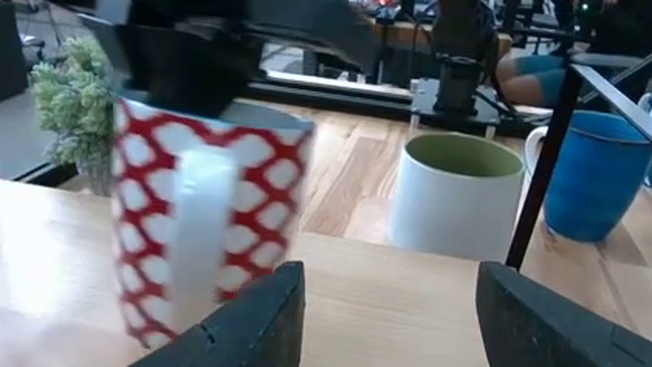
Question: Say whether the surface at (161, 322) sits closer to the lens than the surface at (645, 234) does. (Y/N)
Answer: Y

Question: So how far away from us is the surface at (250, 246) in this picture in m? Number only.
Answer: 0.190

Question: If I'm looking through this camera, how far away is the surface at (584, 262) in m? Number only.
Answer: 0.418

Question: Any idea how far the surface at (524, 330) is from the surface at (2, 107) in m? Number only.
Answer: 3.651

